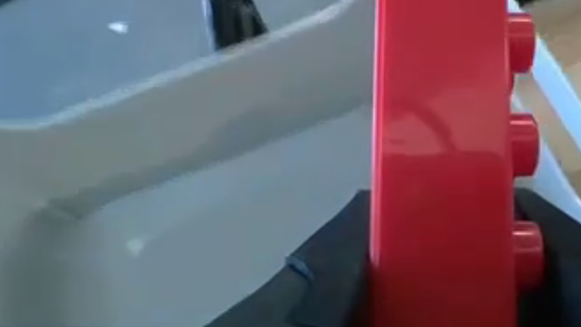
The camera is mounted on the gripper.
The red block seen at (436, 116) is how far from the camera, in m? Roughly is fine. Approx. 0.08 m.
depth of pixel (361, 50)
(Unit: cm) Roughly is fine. Approx. 21 cm.
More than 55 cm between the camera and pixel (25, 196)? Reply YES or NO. NO.
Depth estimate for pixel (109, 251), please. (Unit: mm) Approx. 241 mm.
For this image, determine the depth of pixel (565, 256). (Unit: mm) Approx. 74 mm.
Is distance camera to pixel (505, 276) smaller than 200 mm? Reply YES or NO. YES.
